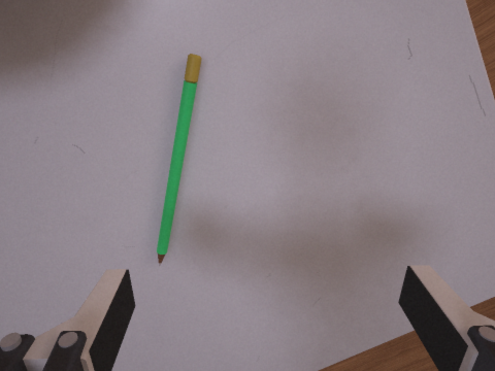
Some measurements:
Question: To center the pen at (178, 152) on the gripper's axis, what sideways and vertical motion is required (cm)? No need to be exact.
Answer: 4 to the left and 2 up

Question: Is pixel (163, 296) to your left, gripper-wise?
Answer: yes

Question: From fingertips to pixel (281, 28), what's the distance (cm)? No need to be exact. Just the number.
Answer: 13

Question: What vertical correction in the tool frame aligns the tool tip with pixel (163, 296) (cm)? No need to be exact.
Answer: 9 down

